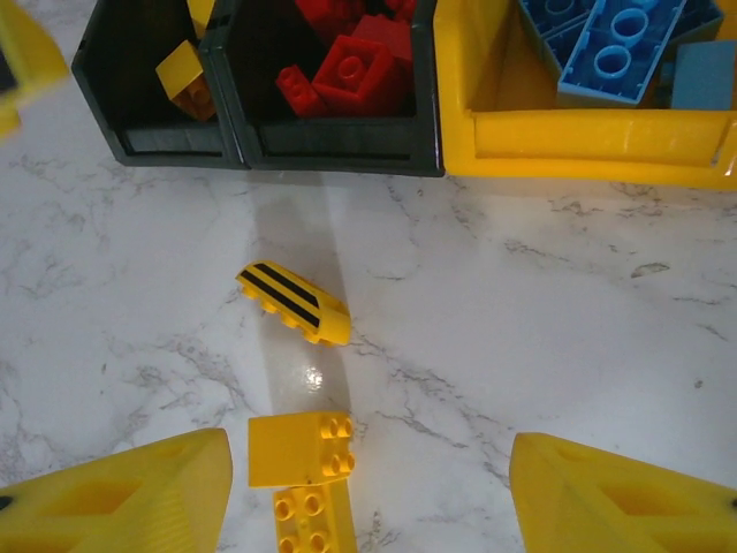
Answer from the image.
Question: Depth estimate for point [89, 70], please. No need to be exact.
Answer: 0.28 m.

Question: Where along the depth axis is the plain lego at [302, 452], counting from the camera? No need to be exact. Answer NOT_FOUND if you can't see it.
Answer: 0.20 m.

